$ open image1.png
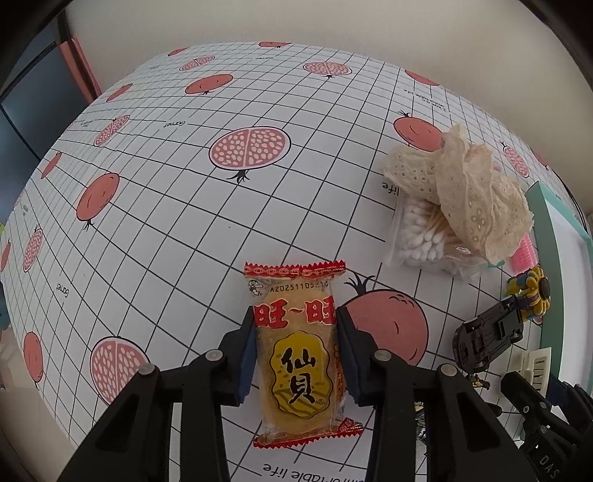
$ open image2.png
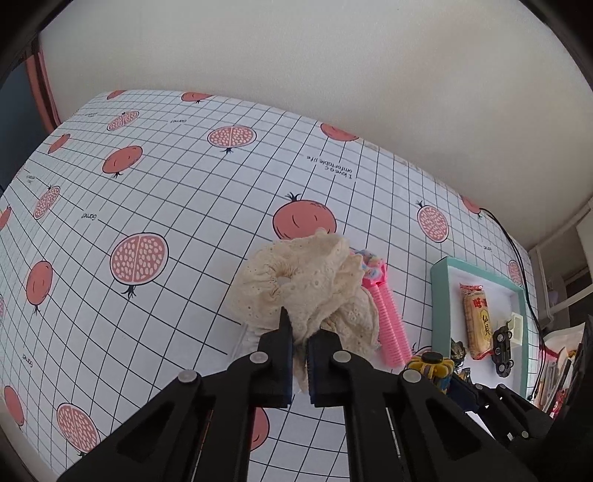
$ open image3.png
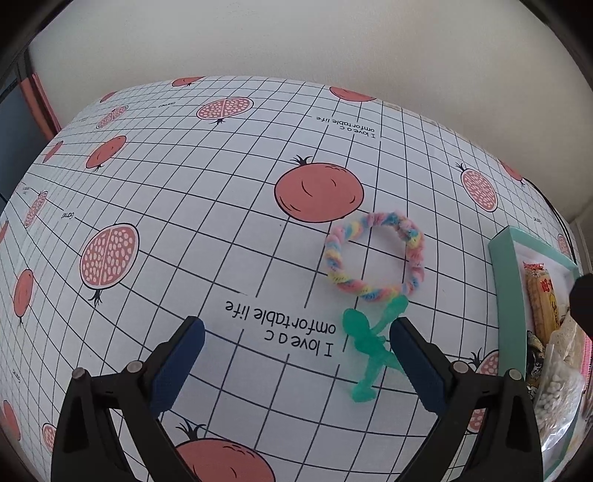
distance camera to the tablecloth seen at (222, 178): 16.6 cm
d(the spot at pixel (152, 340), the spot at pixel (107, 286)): 5.8 cm
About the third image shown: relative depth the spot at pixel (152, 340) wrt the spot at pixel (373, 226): -4.1 cm
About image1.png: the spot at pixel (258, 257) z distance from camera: 13.6 cm
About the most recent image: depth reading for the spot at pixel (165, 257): 13.5 cm
